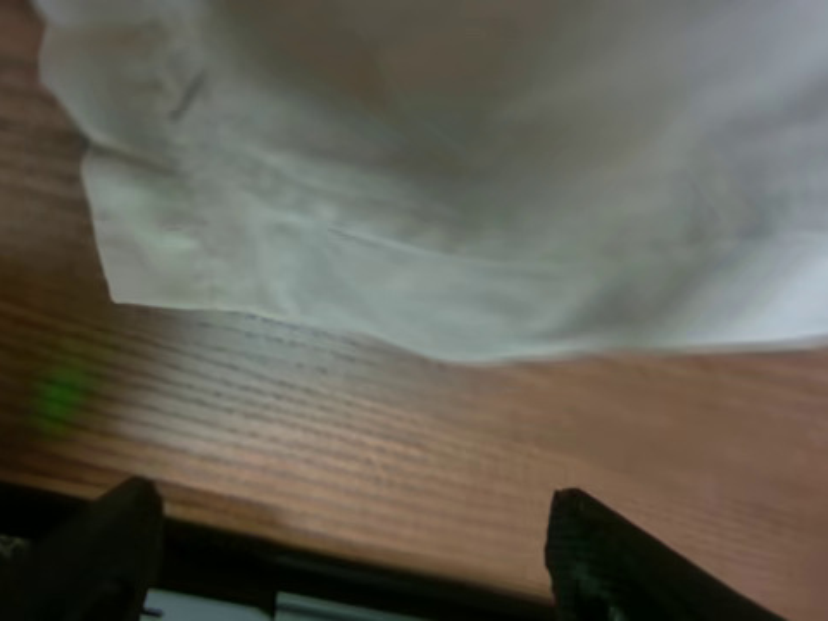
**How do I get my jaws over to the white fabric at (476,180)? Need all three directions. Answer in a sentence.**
The move that takes the tool tip to the white fabric, in its own frame, is 2.7 cm right, 4.4 cm up and 5.3 cm forward.

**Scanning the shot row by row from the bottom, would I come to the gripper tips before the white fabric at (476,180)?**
Yes.

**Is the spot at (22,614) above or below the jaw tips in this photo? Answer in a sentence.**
In the photo, the spot at (22,614) is below the jaw tips.

